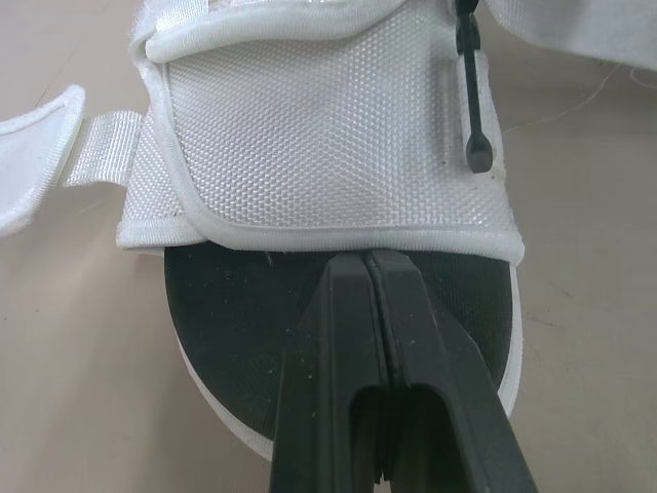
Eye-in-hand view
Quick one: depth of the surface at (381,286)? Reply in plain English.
It's roughly 6.8 cm from the lens.

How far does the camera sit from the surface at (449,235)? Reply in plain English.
8.9 cm.

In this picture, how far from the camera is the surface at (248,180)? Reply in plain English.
10.1 cm, roughly.

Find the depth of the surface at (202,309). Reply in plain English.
Around 9.9 cm.

